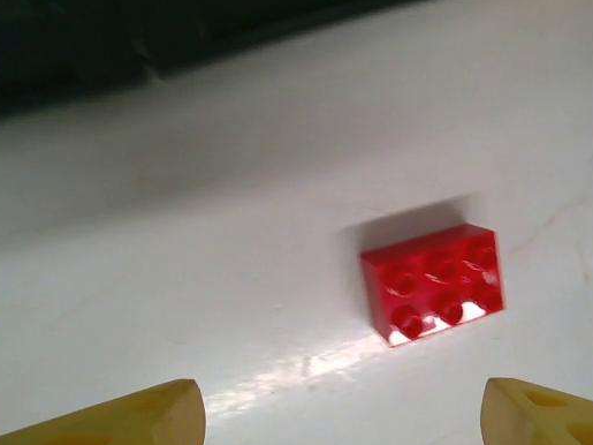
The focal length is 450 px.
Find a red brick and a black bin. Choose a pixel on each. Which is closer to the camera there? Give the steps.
Red brick: at (435, 284), depth ≈ 16.1 cm
Black bin: at (196, 16), depth ≈ 10.7 cm
Depths: 10.7 < 16.1
Closer: black bin
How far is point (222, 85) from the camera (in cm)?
14.9
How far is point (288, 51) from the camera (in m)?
0.153
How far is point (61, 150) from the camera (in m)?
0.140
